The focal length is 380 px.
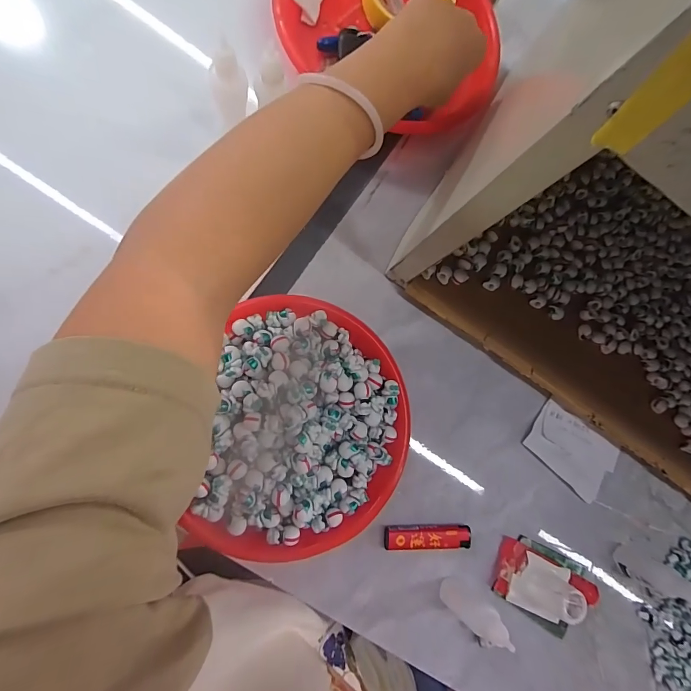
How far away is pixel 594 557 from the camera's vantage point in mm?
377

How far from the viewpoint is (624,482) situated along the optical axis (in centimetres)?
39.6

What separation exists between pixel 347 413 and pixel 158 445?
0.17 meters

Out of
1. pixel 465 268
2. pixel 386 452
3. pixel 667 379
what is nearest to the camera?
pixel 386 452

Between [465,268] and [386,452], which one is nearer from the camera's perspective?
[386,452]

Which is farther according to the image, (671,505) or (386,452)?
(671,505)

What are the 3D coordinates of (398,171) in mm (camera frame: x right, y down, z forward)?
(52, -172, 371)

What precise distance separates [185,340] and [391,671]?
44.3 centimetres

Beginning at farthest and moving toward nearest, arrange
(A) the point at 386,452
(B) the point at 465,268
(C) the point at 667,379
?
1. (C) the point at 667,379
2. (B) the point at 465,268
3. (A) the point at 386,452

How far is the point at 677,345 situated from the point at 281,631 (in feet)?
1.56

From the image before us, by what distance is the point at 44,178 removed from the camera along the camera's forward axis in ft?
1.51

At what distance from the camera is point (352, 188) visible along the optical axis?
357 millimetres

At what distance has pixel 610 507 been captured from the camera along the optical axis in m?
0.39

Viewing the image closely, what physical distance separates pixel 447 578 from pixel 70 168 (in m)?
0.63

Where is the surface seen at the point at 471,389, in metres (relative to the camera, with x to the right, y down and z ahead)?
(0.122, 0.043, 0.365)

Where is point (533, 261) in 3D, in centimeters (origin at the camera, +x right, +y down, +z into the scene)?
(18.8, -8.4, 37.5)

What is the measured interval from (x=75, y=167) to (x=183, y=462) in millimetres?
495

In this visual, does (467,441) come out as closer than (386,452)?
No

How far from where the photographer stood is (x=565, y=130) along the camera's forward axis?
0.15m

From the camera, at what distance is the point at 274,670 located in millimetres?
221

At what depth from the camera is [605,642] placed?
0.37 m

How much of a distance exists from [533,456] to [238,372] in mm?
294

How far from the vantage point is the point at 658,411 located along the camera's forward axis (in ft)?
1.29
